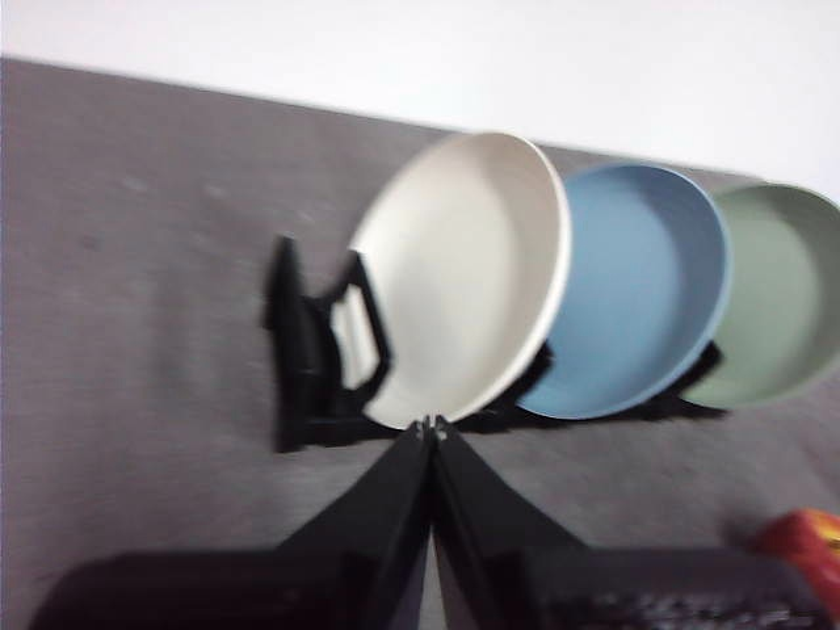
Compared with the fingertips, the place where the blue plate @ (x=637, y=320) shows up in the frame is higher.
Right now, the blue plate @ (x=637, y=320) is 12.9 inches from the gripper tips.
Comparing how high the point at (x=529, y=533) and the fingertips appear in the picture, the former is lower.
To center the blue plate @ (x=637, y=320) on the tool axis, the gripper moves 5.8 inches right and 3.1 inches down.
